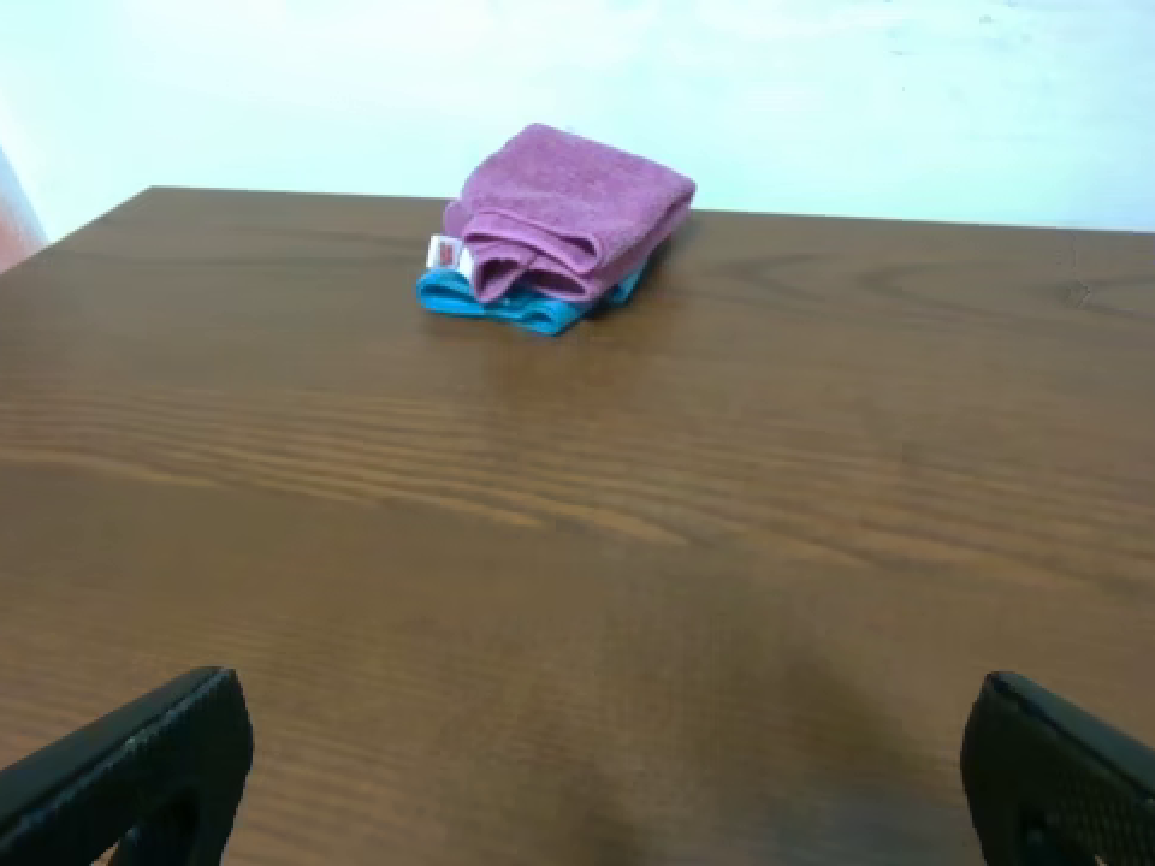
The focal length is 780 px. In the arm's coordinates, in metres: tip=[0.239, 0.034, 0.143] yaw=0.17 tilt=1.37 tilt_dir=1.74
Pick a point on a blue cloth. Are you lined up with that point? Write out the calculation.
Blue cloth: pixel (532, 311)
Going straight down, the gripper lands: below the picture
Offset right in the picture ~ -0.043 m
Offset up in the picture ~ 0.355 m
Picture right, in the arm's axes = (cos(yaw), sin(yaw)) = (cos(0.17), sin(0.17)) = (0.986, 0.169)
Picture up, in the arm's axes = (-sin(yaw), cos(yaw)) = (-0.169, 0.986)
Move = offset right * picture right + offset up * picture up = -0.043 * (0.986, 0.169) + 0.355 * (-0.169, 0.986) = (-0.102, 0.343) m
Target = tip + move = (0.239, 0.034) + (-0.102, 0.343) = (0.137, 0.377) m
Distance to move = sqrt((-0.102)**2 + 0.343**2) = 0.358 m
Lined up (within 0.02 m)? 0.358 >= 0.02, so no
